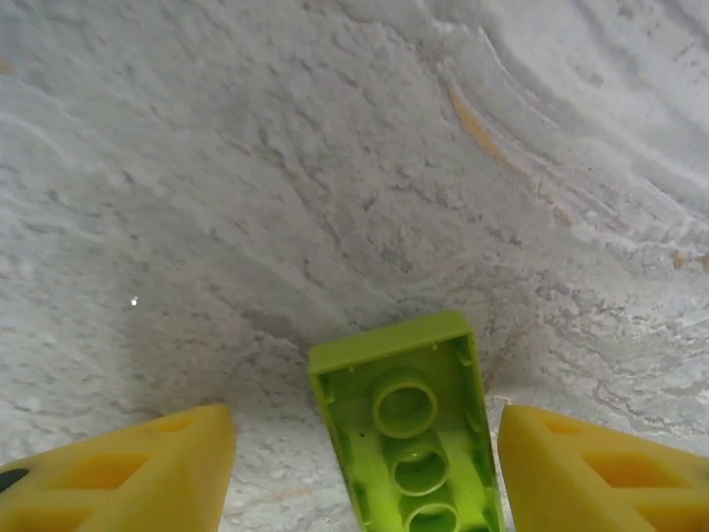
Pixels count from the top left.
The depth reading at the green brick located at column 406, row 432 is 3.3 inches.
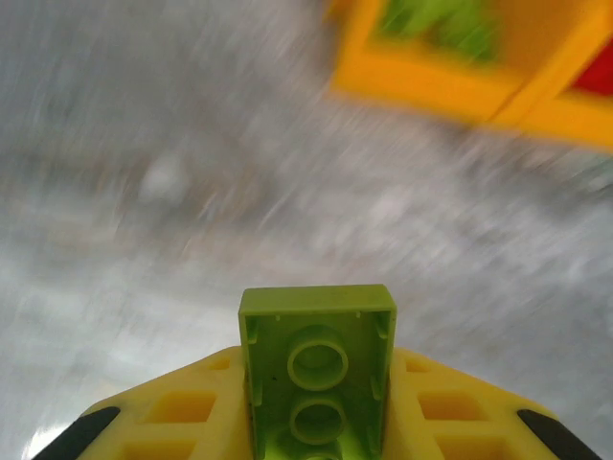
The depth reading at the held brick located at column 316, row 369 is 3.2 inches.
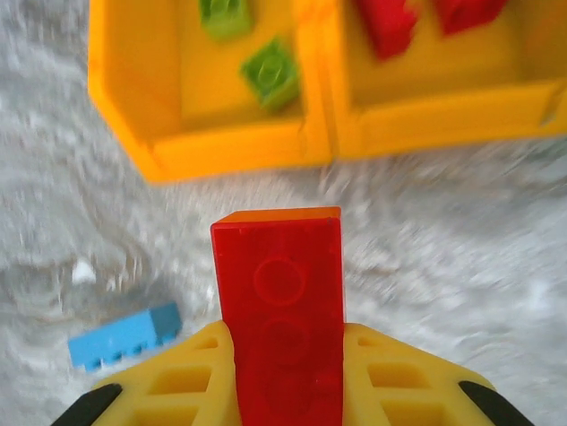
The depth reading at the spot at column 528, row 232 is 7.8 inches.
